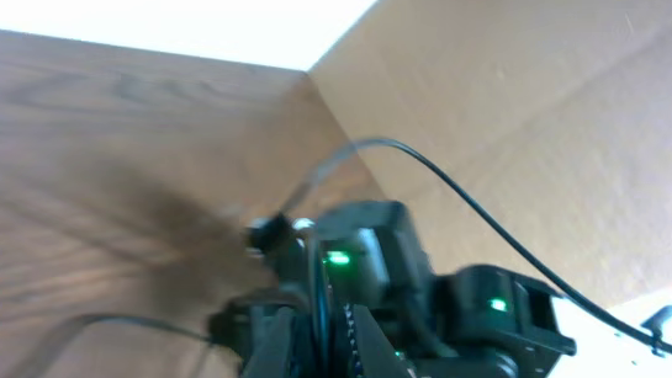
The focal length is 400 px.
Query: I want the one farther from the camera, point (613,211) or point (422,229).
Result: point (422,229)
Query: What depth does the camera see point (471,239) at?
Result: 89.4 centimeters
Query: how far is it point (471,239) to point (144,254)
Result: 68.2 centimeters
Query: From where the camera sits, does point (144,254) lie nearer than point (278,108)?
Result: yes
